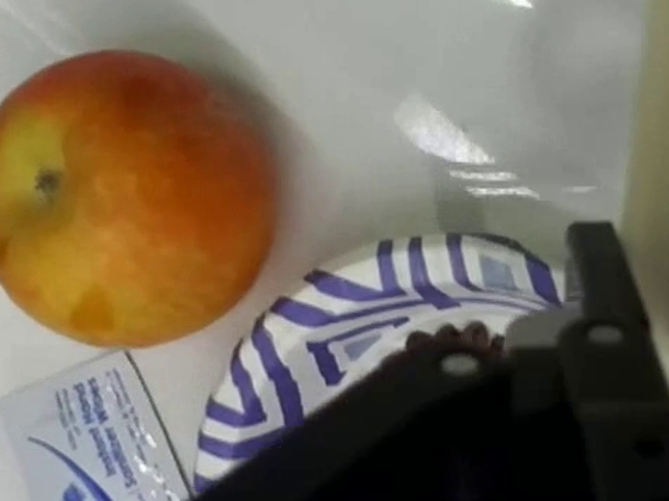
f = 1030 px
What's the z-distance of the wipe packet seen at column 87, row 453 from the camera?
0.34 meters.

Compute the depth of the spot at column 253, row 240 in camera coordinates.
0.27 meters.

What's the distance between the wipe packet seen at column 87, row 453 and the spot at column 253, row 240?
0.11 meters.

the depth at the spot at column 430, row 272?
0.26 meters.

Along the viewing direction, how far away is the spot at column 218, row 466?
0.28 meters.

Order the spot at column 27, row 65 and the spot at column 526, row 44 by distance to the camera: which is closest?
The spot at column 526, row 44.

What's the camera's distance to the spot at column 397, row 128?
0.29 meters.

